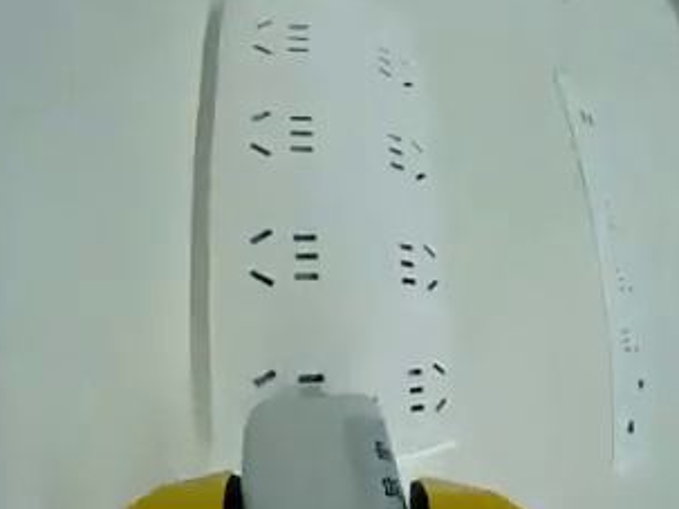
Prompt: What distance is the white charger at pixel (x=326, y=494) from the camera at?
Response: ~9.2cm

Prompt: The spot at (x=657, y=191) vs the power strip at pixel (x=332, y=202): is the first one nearer the camera? Reply YES or NO.
Response: NO

Prompt: Looking at this photo, what's the depth of the spot at (x=601, y=492)?
Response: ~23.8cm

Prompt: Please estimate how far the power strip at pixel (x=332, y=202) lies from the white charger at pixel (x=326, y=494).
Response: ~9.7cm

Prompt: Say the depth of the spot at (x=343, y=196).
Response: ~16.3cm

Prompt: Range to the spot at (x=45, y=57)?
Response: ~15.3cm

Prompt: How far back from the lens is the spot at (x=166, y=402)?
Response: ~14.7cm

Prompt: Calculate the distance from the spot at (x=601, y=492) to the spot at (x=166, y=402).
Response: ~26.2cm

